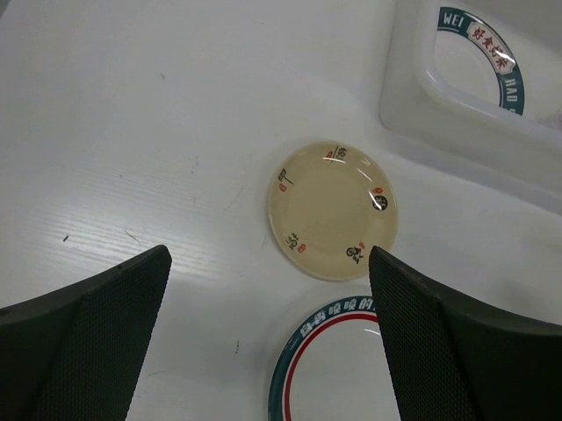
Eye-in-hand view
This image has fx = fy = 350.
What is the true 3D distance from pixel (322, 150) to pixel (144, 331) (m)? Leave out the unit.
0.300
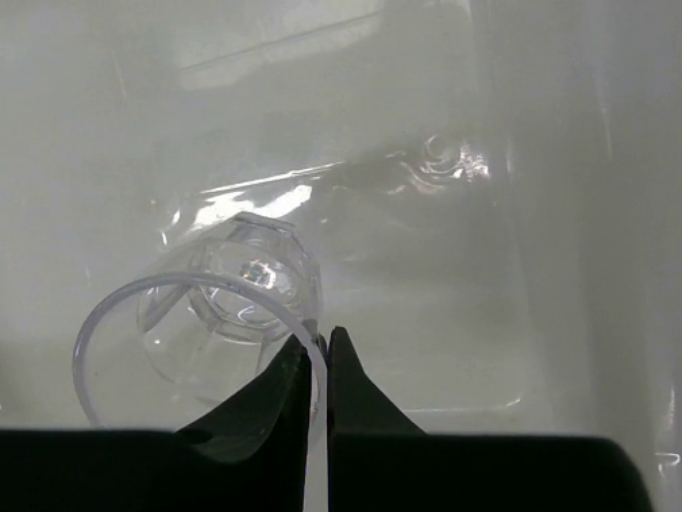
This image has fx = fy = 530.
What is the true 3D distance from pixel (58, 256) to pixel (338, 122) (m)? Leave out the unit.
0.171
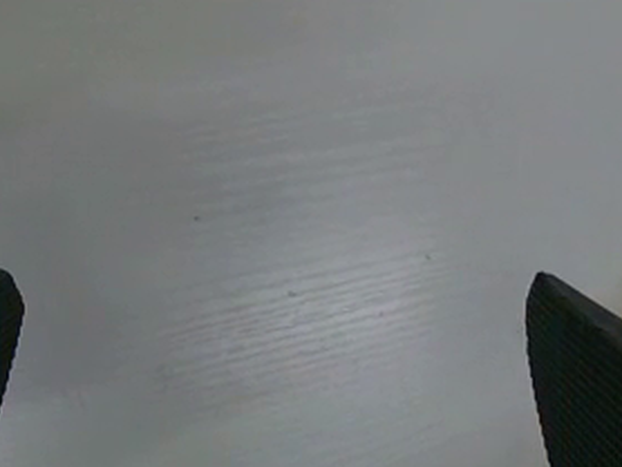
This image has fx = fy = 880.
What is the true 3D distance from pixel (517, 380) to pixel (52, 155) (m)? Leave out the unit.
0.192
